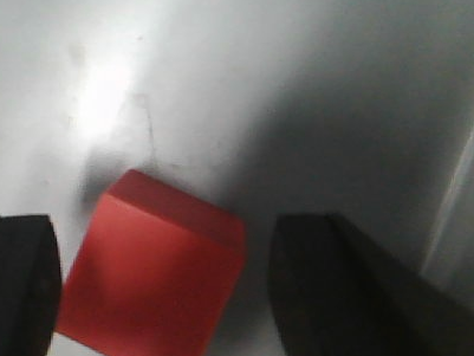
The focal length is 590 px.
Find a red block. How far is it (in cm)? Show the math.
Pixel: (160, 260)
Endpoints: (81, 247), (221, 309)
Apparent size = √((221 - 81)² + (309 - 247)²) = 153 px
True size ≈ 3.4 cm
Depth = focal length × true size / apparent size = 590 × 3.4 / 153 = 13.1 cm
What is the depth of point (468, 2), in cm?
15.1
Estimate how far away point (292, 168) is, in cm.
16.0
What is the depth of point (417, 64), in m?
0.154
